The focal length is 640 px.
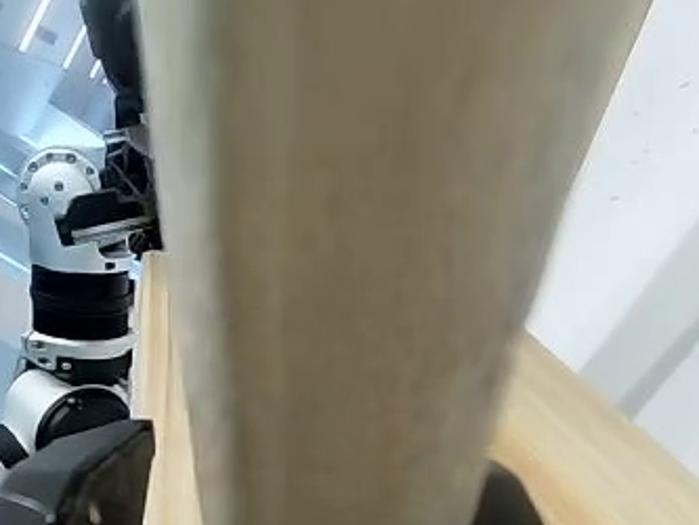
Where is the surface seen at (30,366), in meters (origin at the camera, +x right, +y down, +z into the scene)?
(-0.193, 0.061, 0.365)

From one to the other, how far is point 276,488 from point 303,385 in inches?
0.40

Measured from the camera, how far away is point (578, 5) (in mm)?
40

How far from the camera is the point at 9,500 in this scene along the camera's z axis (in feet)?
0.20

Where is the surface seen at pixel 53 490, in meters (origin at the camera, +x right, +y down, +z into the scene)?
(-0.031, 0.024, 0.061)

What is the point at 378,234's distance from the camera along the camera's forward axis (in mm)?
44

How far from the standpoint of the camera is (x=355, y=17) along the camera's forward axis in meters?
0.04

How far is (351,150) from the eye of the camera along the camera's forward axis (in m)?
0.04

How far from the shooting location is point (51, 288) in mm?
360

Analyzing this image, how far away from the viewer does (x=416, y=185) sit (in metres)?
0.04

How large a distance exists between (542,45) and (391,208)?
0.01 m

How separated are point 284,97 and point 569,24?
1.6 centimetres

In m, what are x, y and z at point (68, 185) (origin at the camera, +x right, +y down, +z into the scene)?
(-0.149, -0.041, 0.339)

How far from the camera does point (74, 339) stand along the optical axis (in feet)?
1.20

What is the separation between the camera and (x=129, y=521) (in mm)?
76
